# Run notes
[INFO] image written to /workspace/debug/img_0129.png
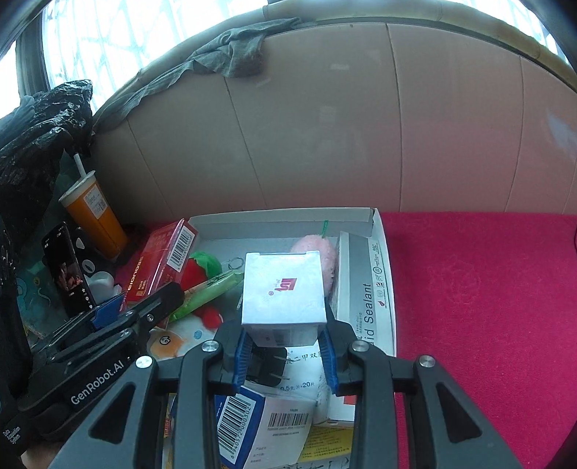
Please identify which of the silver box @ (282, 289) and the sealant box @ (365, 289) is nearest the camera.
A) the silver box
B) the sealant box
A
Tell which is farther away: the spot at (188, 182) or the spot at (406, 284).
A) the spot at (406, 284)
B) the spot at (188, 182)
B
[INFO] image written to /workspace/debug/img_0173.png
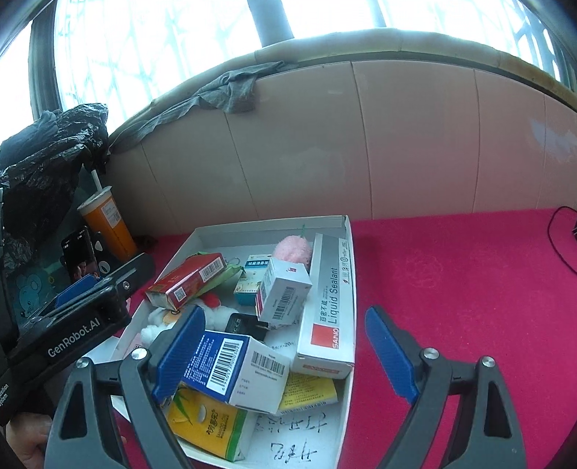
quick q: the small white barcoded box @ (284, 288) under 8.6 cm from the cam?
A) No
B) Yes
A
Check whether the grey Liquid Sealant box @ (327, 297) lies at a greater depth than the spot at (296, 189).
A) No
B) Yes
A
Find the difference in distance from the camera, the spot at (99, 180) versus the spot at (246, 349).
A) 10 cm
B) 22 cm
B
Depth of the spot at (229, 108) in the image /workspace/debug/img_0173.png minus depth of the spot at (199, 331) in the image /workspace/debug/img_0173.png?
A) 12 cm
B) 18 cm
B
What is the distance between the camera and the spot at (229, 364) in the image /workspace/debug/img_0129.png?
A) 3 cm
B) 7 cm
B
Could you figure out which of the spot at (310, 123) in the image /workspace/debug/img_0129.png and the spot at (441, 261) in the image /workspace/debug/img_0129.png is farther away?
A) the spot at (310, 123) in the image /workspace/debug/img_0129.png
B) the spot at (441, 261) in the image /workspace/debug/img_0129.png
A
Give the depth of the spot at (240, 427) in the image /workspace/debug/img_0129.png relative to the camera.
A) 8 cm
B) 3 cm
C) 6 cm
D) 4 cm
A
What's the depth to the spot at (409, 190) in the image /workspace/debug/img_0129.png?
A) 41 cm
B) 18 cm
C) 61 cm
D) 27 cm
D
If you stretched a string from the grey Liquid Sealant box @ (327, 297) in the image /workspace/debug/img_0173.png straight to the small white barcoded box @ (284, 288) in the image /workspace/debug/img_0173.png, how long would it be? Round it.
4 cm
